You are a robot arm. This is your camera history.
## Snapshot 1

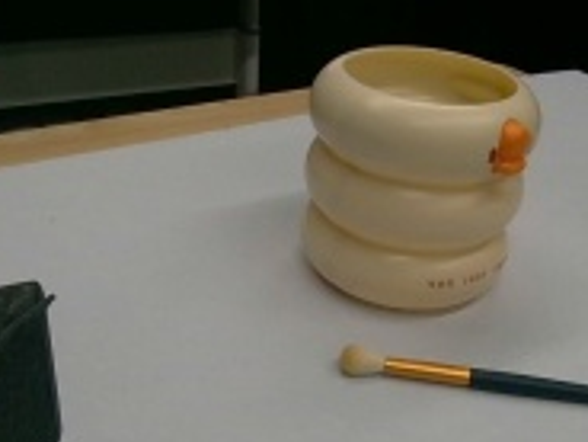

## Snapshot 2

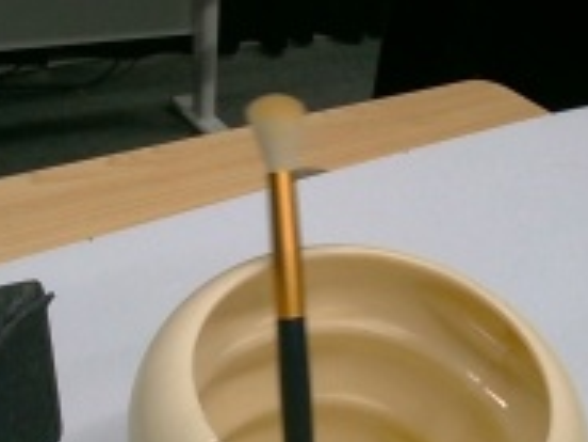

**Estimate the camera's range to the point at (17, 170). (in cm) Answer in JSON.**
{"result_cm": 161.0}

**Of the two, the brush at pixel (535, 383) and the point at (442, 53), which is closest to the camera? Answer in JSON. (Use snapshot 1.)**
{"result": "brush at pixel (535, 383)"}

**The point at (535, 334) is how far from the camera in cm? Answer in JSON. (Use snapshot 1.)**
{"result_cm": 31.4}

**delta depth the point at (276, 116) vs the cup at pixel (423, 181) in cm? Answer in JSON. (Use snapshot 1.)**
{"result_cm": 28.6}

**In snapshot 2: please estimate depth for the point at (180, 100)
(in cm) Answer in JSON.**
{"result_cm": 192.9}

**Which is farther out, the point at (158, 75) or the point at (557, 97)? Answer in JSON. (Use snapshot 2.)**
{"result": "point at (158, 75)"}

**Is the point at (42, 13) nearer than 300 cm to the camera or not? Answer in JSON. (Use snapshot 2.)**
{"result": true}

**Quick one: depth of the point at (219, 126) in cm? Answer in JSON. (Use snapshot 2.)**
{"result_cm": 183.3}

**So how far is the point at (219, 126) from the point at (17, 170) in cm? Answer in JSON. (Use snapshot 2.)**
{"result_cm": 50.3}

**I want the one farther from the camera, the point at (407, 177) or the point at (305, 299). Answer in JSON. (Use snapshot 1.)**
{"result": "point at (305, 299)"}

